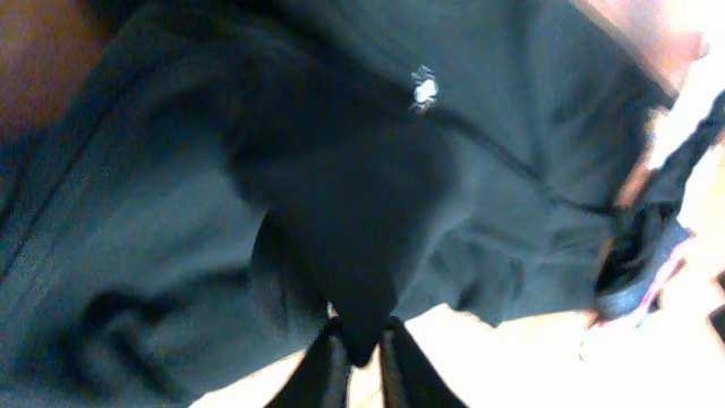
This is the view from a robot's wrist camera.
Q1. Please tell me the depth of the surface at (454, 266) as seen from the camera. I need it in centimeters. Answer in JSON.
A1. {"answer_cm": 25.4}

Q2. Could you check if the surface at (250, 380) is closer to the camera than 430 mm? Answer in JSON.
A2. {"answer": true}

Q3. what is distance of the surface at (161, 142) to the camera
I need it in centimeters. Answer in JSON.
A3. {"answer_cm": 12.1}

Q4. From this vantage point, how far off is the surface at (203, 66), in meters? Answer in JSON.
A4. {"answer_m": 0.124}

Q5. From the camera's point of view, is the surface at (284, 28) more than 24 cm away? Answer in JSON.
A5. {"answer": false}

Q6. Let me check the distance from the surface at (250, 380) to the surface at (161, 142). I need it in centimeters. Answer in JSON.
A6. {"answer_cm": 13.0}

